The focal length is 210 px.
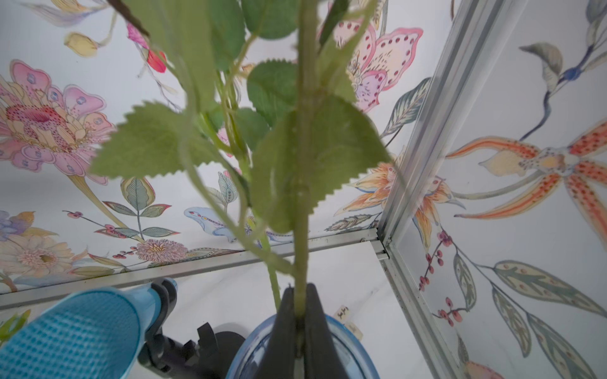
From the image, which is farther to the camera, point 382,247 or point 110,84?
point 382,247

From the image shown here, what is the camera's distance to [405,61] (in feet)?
0.863

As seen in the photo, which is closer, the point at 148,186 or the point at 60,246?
the point at 148,186

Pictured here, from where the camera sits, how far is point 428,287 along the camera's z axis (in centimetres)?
39.0

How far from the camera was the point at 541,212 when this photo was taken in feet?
0.697

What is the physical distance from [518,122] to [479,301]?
223 millimetres

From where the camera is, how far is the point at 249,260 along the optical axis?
434 mm

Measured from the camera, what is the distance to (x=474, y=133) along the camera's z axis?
271 millimetres

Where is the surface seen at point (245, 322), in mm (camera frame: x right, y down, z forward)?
(-85, 217, 350)

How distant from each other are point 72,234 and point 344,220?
1.567 feet

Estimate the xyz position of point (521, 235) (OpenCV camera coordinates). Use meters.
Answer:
(0.248, 0.056, 0.233)

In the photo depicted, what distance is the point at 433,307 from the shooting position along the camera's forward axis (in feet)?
1.253

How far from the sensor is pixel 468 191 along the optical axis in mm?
290

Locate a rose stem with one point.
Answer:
(302, 263)

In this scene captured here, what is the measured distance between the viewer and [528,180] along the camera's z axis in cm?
22.1

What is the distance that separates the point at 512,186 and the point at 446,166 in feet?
0.293

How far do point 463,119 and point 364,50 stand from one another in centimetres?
16.1

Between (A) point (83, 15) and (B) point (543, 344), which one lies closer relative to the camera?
(A) point (83, 15)
